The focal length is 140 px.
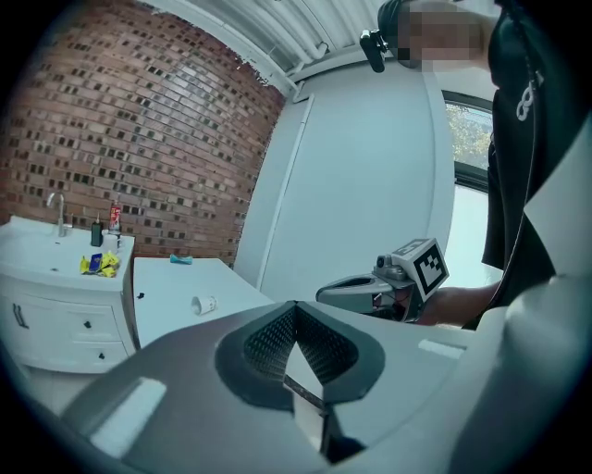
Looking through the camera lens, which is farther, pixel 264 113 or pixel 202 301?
pixel 264 113

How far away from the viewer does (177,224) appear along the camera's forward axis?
2.691 ft

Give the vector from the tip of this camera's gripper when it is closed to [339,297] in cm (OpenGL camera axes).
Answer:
(5.1, -3.5, -7.2)

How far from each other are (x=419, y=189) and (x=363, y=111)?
658 millimetres

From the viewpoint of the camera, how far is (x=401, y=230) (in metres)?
0.570

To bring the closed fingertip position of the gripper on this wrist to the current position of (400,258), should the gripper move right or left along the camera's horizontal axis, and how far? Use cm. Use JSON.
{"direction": "right", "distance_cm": 14.8}

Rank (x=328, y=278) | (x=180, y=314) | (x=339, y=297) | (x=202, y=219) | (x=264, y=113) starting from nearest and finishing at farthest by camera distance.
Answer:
(x=339, y=297) → (x=180, y=314) → (x=328, y=278) → (x=202, y=219) → (x=264, y=113)

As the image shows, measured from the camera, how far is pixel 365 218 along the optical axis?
2.221ft

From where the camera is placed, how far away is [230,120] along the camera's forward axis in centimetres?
88.1

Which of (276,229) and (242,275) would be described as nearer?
(276,229)

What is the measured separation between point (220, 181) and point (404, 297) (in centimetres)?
123.7

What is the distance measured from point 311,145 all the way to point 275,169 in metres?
0.363

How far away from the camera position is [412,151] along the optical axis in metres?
0.551

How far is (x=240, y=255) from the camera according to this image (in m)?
1.250

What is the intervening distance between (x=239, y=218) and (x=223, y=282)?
65.3 centimetres

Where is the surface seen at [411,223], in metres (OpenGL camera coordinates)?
(0.534, 0.050, -0.547)

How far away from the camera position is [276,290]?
95.6 cm

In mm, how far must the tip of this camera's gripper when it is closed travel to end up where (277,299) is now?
933

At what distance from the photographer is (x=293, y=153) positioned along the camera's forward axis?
0.997 metres

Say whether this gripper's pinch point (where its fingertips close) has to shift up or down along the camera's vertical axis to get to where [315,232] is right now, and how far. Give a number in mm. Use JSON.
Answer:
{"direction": "up", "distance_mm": 62}

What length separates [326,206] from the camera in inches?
32.05

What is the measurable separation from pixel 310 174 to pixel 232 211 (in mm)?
725

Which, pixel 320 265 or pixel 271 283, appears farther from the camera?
pixel 271 283

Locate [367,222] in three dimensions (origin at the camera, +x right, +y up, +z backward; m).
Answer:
(0.362, 0.060, -0.669)

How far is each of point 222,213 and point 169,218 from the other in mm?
410

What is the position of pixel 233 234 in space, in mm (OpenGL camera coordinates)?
(-578, -3, -1216)

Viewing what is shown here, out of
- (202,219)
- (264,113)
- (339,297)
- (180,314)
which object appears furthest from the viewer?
(264,113)
